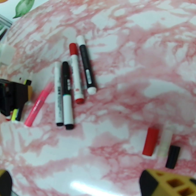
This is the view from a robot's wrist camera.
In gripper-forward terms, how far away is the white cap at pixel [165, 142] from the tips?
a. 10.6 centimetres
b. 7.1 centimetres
b
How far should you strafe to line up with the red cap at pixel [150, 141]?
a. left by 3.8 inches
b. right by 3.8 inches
b
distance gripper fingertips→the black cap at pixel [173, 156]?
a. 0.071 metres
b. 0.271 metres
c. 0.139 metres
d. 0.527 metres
c
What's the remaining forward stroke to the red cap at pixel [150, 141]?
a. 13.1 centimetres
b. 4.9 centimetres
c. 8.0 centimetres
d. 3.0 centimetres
c
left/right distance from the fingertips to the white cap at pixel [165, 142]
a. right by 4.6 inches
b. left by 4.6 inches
a
